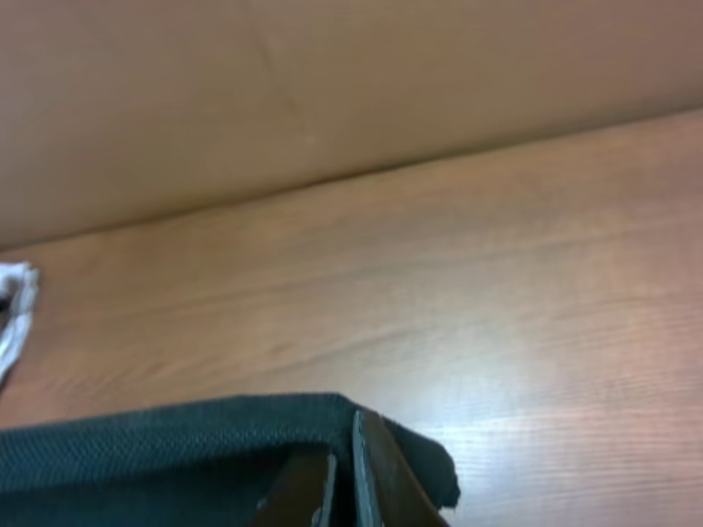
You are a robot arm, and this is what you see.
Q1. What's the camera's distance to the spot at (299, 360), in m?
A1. Roughly 0.617 meters from the viewpoint.

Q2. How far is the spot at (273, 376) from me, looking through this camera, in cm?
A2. Roughly 61.5 centimeters from the viewpoint.

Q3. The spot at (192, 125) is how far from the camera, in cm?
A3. The camera is 59.5 centimeters from the spot at (192, 125).

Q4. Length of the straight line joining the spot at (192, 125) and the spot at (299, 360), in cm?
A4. 33.0 centimeters or so.

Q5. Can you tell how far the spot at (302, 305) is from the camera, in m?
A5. Close to 0.654 meters.

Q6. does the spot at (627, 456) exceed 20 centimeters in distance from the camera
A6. Yes

